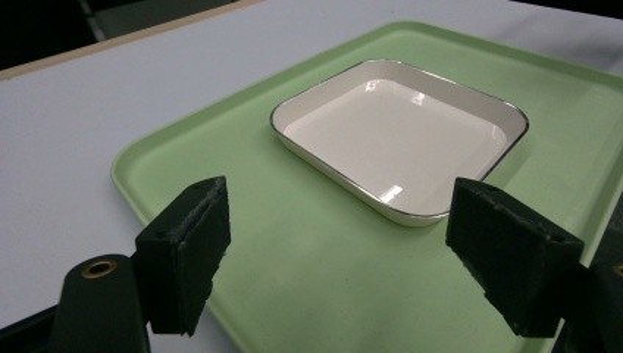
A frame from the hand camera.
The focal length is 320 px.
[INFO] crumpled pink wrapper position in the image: No crumpled pink wrapper visible.
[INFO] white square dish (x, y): (397, 136)
